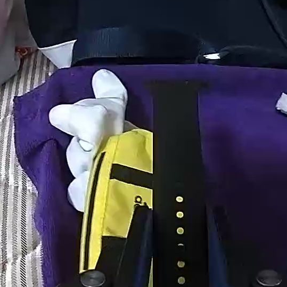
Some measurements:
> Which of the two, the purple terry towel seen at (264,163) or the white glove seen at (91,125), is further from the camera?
purple terry towel
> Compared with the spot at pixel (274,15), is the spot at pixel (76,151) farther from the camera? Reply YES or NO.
NO
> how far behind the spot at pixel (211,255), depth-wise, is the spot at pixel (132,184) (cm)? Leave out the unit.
10.4
